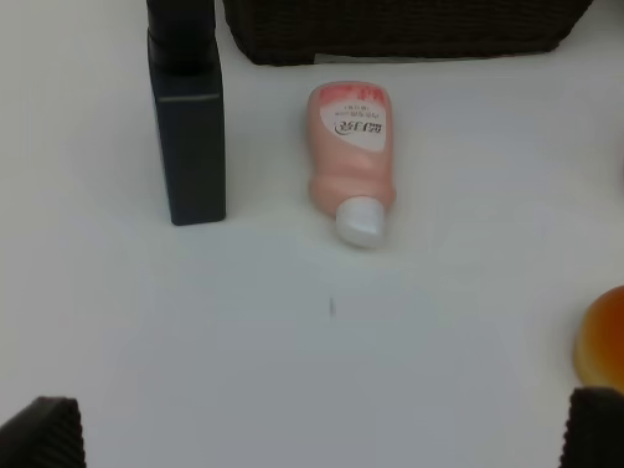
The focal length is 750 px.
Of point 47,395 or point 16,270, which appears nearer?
point 47,395

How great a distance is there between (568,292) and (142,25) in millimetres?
343

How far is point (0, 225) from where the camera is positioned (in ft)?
1.431

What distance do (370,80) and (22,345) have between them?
0.288 m

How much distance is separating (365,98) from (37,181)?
0.208 meters

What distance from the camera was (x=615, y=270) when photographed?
0.453 m

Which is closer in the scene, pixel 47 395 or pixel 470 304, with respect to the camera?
pixel 47 395

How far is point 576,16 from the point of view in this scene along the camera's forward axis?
0.525m

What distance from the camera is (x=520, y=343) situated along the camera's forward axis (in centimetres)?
41.9

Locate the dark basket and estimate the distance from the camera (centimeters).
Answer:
[397,5], 49.2 centimeters

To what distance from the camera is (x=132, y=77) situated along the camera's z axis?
0.513 m

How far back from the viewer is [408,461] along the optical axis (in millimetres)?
375

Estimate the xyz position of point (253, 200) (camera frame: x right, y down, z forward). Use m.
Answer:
(-0.036, -0.021, 0.461)

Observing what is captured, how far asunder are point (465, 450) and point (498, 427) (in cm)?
2.2

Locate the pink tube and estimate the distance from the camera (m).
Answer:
(349, 154), 0.448 m

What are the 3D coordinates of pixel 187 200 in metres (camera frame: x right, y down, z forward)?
(-0.070, -0.019, 0.424)

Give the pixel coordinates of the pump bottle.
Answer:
(187, 116)

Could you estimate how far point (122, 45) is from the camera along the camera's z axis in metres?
0.529

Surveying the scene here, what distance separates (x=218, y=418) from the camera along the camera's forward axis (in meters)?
0.379

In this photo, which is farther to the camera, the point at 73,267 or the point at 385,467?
the point at 73,267
